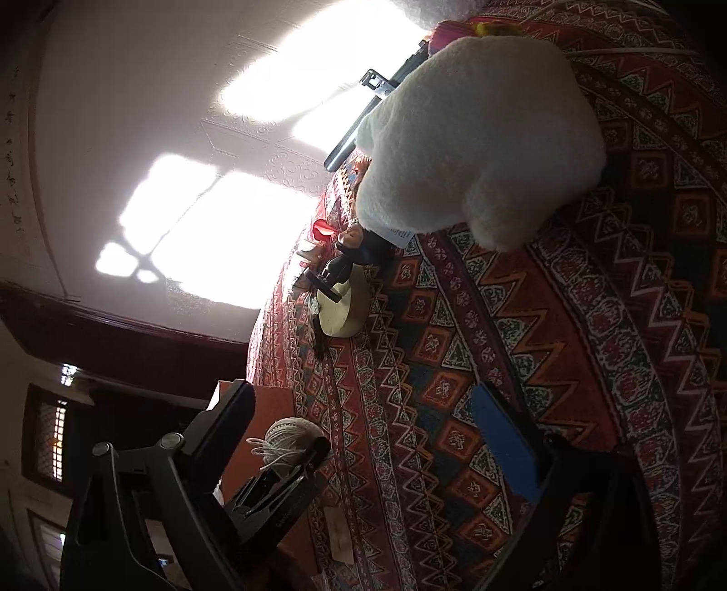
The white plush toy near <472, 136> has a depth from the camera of 10.5 centimetres.
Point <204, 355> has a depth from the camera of 110.6 centimetres.
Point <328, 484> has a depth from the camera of 27.0 centimetres.
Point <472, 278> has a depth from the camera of 17.8 centimetres.
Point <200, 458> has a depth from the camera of 6.1 centimetres.
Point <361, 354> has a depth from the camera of 27.2 centimetres.
